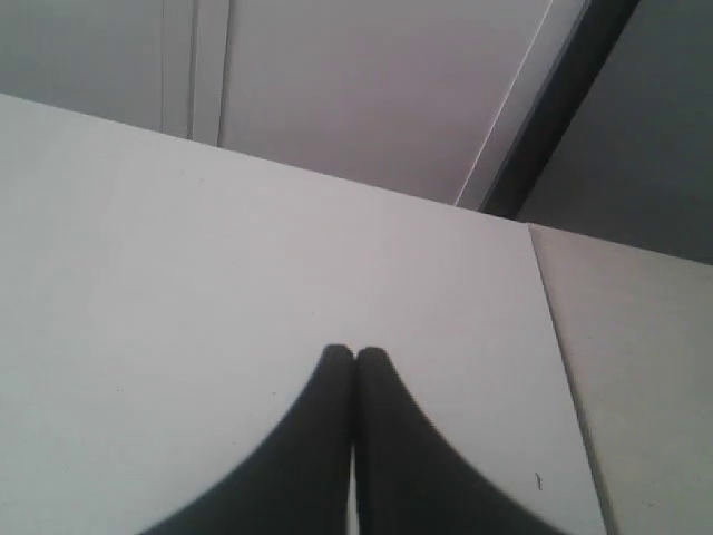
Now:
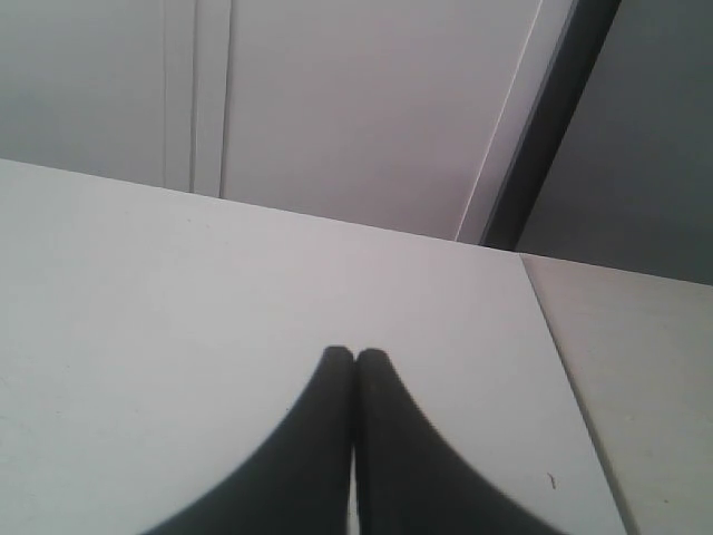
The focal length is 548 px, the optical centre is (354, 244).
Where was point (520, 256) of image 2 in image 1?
[528, 228]
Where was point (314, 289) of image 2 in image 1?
[310, 262]
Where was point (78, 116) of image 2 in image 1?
[69, 48]
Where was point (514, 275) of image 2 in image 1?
[520, 252]
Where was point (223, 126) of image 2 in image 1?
[222, 67]
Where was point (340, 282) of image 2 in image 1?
[337, 255]
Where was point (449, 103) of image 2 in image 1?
[465, 54]
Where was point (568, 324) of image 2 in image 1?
[569, 308]
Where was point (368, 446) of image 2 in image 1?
on the gripper
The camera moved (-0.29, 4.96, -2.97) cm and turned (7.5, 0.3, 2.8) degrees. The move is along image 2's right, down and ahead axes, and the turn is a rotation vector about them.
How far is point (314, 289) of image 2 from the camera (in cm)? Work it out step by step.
Same point in image 1: (310, 262)
Lens distortion: small
With the camera's turn undone = (310, 262) rotated by (-7.5, -0.3, -2.8) degrees = (309, 337)
Parallax in y = 337 − 289 = 48 px
Pixels from centre = 337 − 244 = 93 px
Depth = (focal length × move down − pixels from centre × move ahead) ÷ parallax = (548 × 4.96 − 93 × (-2.97)) ÷ 48 = (2718.08 − (-276.21)) ÷ 48 = 2994.29 ÷ 48 = 62.4 cm
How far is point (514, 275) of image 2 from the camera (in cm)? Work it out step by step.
Same point in image 1: (520, 252)
Lens distortion: small
With the camera's turn undone = (520, 252) rotated by (-7.5, -0.3, -2.8) degrees = (520, 316)
Parallax in y = 316 − 275 = 41 px
Pixels from centre = 316 − 244 = 72 px
Depth = (focal length × move down − pixels from centre × move ahead) ÷ parallax = (548 × 4.96 − 72 × (-2.97)) ÷ 41 = (2718.08 − (-213.84)) ÷ 41 = 2931.92 ÷ 41 = 71.5 cm
